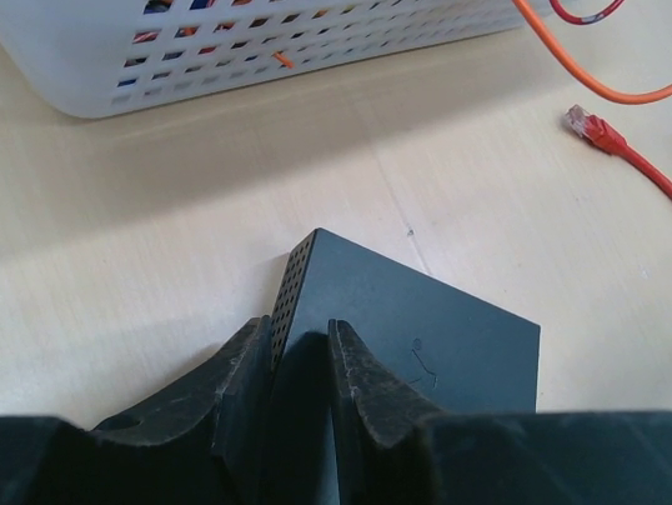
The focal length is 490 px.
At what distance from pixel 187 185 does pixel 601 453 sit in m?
0.162

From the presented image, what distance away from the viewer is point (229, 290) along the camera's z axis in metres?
0.167

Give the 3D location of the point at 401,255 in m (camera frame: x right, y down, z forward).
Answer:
(0.027, 0.001, 0.205)

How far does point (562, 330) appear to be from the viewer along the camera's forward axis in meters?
0.232

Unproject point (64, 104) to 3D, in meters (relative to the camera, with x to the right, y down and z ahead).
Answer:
(-0.081, -0.044, 0.144)

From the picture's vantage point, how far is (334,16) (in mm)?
148

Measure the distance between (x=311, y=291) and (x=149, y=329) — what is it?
0.173 ft

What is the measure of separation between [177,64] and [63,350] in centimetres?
8.9

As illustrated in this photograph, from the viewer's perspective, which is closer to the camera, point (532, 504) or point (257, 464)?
point (532, 504)

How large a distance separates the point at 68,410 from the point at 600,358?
229mm

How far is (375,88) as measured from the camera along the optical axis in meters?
0.229

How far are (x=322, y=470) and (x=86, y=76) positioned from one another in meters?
0.126

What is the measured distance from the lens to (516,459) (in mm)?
31

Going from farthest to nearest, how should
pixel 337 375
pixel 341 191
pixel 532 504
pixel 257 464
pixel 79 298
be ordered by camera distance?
pixel 341 191, pixel 79 298, pixel 257 464, pixel 337 375, pixel 532 504

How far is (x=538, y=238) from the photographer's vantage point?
0.246 meters

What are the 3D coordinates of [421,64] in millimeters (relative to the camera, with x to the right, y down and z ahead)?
(42, -93, 249)

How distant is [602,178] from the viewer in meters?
0.286

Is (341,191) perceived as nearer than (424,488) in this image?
No

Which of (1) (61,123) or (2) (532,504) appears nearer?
(2) (532,504)

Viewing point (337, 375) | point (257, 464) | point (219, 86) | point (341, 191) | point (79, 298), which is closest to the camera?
point (337, 375)

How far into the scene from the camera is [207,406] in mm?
80

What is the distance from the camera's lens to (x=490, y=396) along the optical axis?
0.168 metres

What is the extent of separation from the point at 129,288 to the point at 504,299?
158mm
